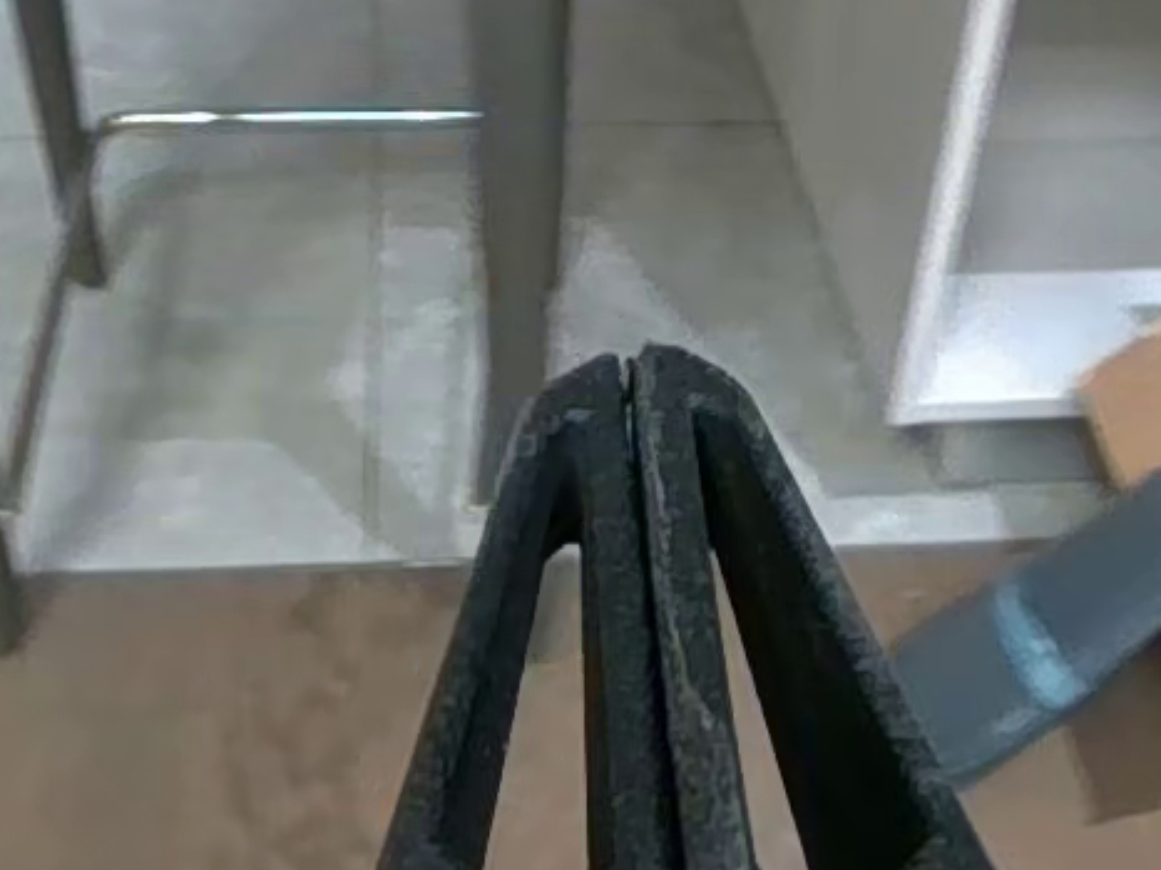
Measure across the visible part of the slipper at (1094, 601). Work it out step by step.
Actual size ~ 7.8 cm
Edge pixels: (1056, 541), (1130, 656)
Apparent size = sqrt((1130 - 1056)**2 + (656 - 541)**2) = 137 px
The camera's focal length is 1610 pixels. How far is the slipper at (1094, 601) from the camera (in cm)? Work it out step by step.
Depth = focal length * actual size / apparent size = 1610 * 7.8 / 137 = 91.7 cm
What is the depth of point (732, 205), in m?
1.451
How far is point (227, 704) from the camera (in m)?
1.016
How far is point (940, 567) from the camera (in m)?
1.107
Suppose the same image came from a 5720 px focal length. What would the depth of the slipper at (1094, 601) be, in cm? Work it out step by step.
Depth = focal length * actual size / apparent size = 5720 * 7.8 / 137 = 325.7 cm
